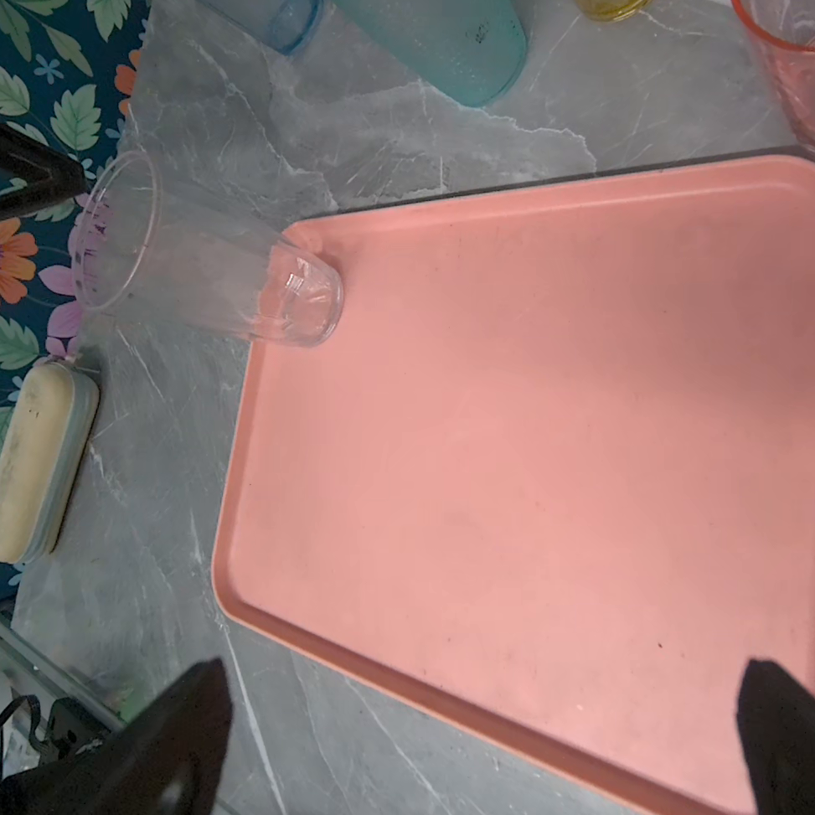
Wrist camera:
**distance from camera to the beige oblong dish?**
~531 mm

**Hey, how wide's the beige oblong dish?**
~72 mm

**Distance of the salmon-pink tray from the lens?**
~296 mm

